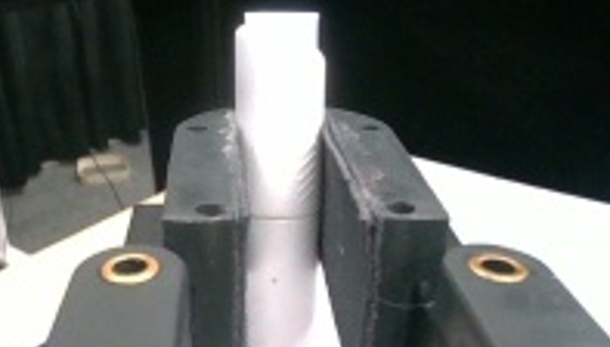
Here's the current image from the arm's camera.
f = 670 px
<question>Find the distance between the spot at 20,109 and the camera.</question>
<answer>About 1.97 m.</answer>
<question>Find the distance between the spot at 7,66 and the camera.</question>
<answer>About 1.92 m.</answer>
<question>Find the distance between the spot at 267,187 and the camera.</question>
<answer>About 0.11 m.</answer>
